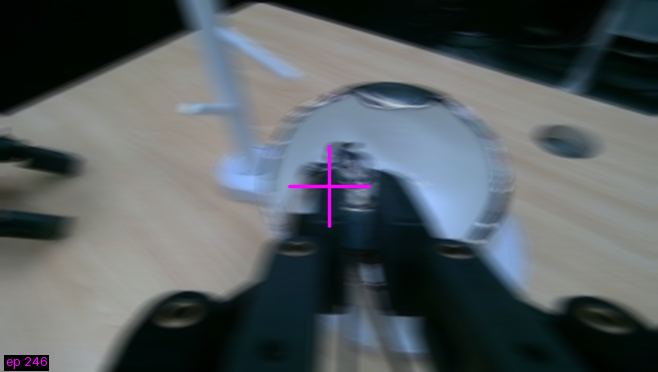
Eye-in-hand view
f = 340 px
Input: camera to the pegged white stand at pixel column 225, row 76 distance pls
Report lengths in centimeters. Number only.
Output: 23.2
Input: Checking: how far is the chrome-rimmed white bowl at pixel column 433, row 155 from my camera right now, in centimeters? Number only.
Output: 22.8
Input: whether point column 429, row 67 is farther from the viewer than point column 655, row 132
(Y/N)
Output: Y
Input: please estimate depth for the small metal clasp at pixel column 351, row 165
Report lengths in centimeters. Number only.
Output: 13.7
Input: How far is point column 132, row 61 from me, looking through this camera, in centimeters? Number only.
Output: 49.3
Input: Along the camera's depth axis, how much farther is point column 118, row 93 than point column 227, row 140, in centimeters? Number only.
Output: 7.9
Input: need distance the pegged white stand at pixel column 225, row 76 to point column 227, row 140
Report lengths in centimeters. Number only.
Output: 13.3
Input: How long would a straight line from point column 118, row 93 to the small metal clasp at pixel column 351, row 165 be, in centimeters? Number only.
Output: 42.6
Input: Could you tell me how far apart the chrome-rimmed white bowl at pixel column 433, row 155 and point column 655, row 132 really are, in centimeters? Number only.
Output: 25.9
